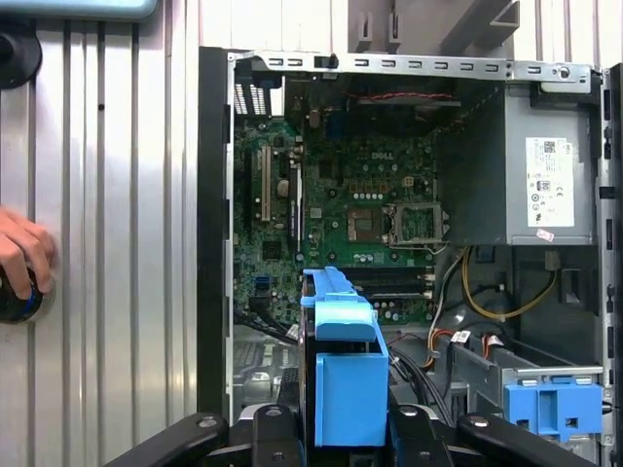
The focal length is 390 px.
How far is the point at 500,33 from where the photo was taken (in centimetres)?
46.9

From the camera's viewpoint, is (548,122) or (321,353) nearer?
(321,353)

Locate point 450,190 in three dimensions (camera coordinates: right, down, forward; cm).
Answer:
(16.2, -5.5, 44.2)

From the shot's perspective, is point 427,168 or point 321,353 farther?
point 427,168

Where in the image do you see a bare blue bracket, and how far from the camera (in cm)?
(552,410), 31.9 cm

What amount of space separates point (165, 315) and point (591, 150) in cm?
47.1

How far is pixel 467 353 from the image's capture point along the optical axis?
37.2 cm

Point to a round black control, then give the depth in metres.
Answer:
(18, 301), 0.414 metres

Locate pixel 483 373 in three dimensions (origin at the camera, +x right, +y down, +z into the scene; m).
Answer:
(0.160, 0.125, 0.353)

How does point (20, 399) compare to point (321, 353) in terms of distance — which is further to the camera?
point (20, 399)

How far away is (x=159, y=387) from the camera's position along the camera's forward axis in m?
0.461

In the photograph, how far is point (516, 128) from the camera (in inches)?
13.10

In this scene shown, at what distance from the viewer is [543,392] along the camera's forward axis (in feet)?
1.048

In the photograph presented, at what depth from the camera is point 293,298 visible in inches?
17.72

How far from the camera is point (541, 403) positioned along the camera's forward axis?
0.319 metres

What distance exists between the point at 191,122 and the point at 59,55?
0.580 feet

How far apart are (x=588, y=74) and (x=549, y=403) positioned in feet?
0.921

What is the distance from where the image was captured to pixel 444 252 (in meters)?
0.479

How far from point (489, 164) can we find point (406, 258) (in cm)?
15.1
